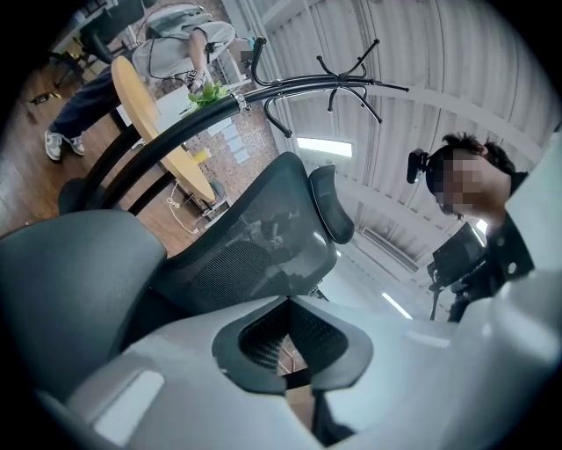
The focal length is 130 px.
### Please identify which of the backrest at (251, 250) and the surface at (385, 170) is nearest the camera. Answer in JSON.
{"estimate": "backrest at (251, 250)"}

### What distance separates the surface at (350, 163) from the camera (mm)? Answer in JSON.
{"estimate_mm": 2055}

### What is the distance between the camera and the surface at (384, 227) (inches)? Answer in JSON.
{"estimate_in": 86.9}

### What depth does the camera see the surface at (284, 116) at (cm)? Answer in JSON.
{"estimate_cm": 207.4}

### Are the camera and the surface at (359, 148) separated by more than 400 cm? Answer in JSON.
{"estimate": false}

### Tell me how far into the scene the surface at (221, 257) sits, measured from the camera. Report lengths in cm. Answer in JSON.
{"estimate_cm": 28.7}

